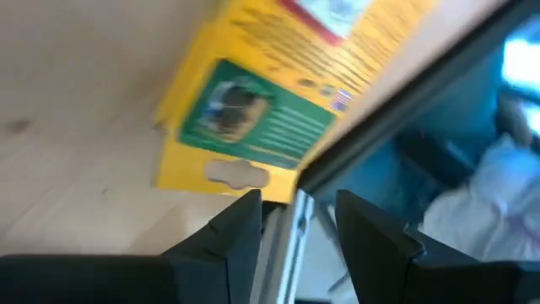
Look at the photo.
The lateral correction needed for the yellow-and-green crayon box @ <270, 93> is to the left.
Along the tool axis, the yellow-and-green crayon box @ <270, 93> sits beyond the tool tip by 0.011 m.
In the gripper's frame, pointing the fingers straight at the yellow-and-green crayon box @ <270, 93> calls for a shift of 0.011 m to the left and 0.042 m up.
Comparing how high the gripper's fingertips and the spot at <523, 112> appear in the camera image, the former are lower.
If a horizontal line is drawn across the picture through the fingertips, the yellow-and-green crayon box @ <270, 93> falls above it.
